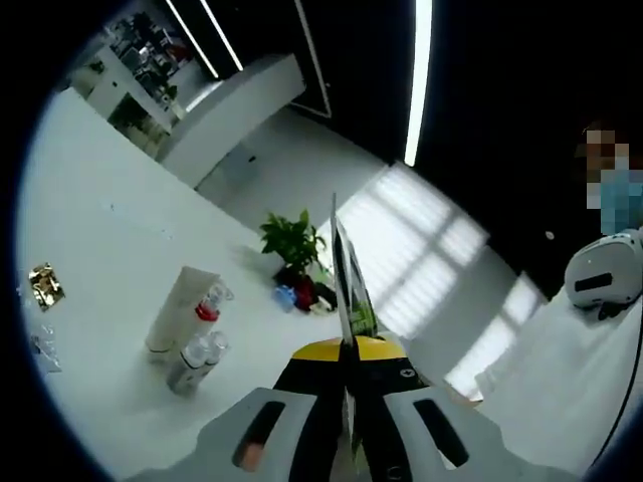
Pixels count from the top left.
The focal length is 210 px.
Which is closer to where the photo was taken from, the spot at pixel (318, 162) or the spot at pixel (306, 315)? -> The spot at pixel (306, 315).
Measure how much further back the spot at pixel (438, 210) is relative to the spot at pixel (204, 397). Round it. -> 2.2 m.
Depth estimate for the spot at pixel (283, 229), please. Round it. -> 1.1 m.
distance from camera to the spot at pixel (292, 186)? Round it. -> 2.7 m.
